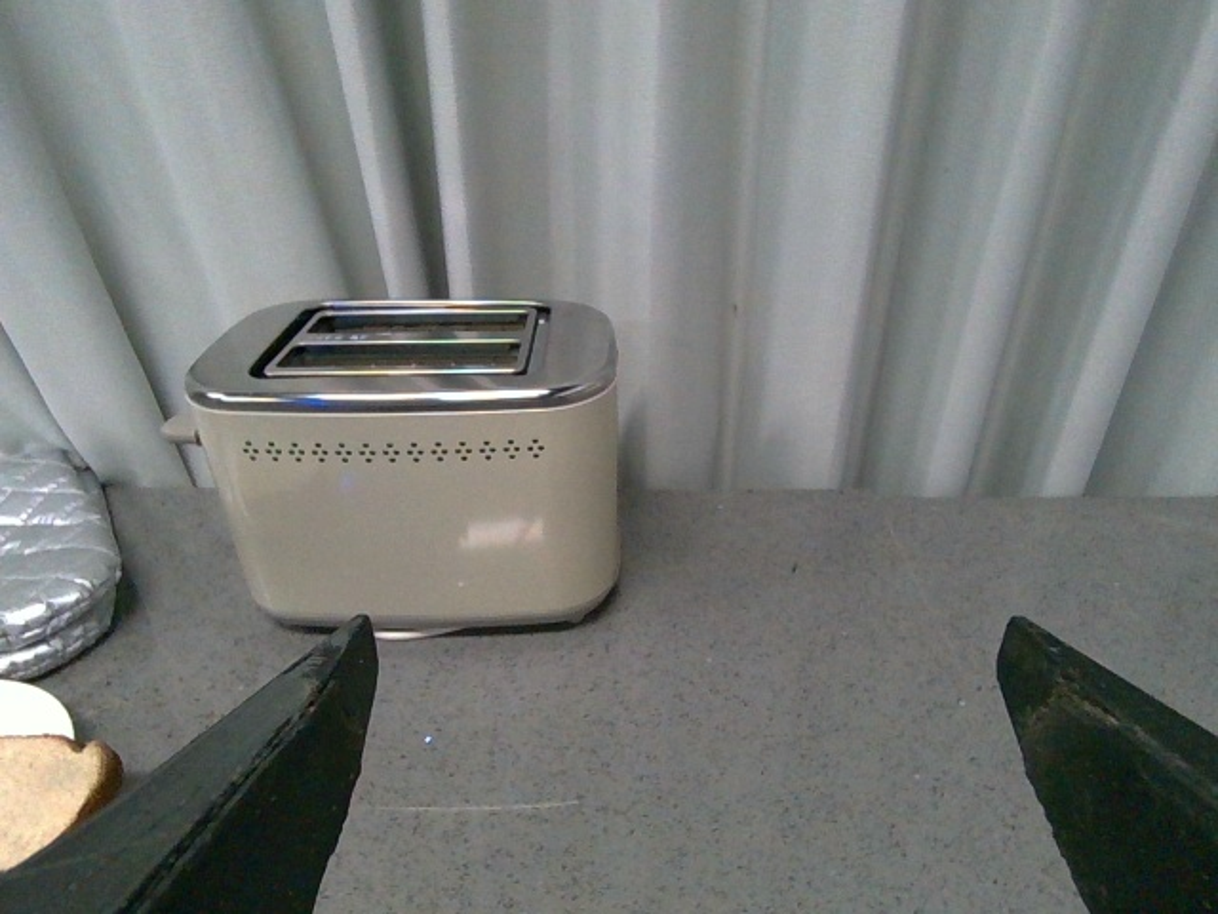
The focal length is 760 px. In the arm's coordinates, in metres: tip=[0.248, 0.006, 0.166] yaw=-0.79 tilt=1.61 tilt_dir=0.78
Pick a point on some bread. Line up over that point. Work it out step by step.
Bread: pixel (58, 781)
Spot straight below the gripper: below the image
Offset right in the image ≈ -0.293 m
Offset up in the image ≈ 0.180 m
Image right, in the arm's axes = (cos(yaw), sin(yaw)) = (cos(-0.79), sin(-0.79)) = (0.704, -0.710)
Image up, in the arm's axes = (-sin(yaw), cos(yaw)) = (0.710, 0.704)
Move = offset right × image right + offset up × image up = -0.293 × (0.704, -0.710) + 0.180 × (0.710, 0.704) = (-0.078, 0.335) m
Target = tip + move = (0.248, 0.006) + (-0.078, 0.335) = (0.170, 0.341) m
Length of the move = √((-0.078)² + 0.335²) = 0.344 m
Lined up to begin with (within 0.02 m)? 0.344 ≥ 0.02, so no
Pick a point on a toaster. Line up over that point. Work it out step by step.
Toaster: pixel (412, 456)
Spot straight below the gripper: below the image
Offset right in the image ≈ -0.122 m
Offset up in the image ≈ 0.296 m
Image right, in the arm's axes = (cos(yaw), sin(yaw)) = (cos(-0.79), sin(-0.79)) = (0.704, -0.710)
Image up, in the arm's axes = (-sin(yaw), cos(yaw)) = (0.710, 0.704)
Move = offset right × image right + offset up × image up = -0.122 × (0.704, -0.710) + 0.296 × (0.710, 0.704) = (0.124, 0.295) m
Target = tip + move = (0.248, 0.006) + (0.124, 0.295) = (0.372, 0.301) m
Length of the move = √(0.124² + 0.295²) = 0.320 m
Lined up to begin with (within 0.02 m)? 0.320 ≥ 0.02, so no
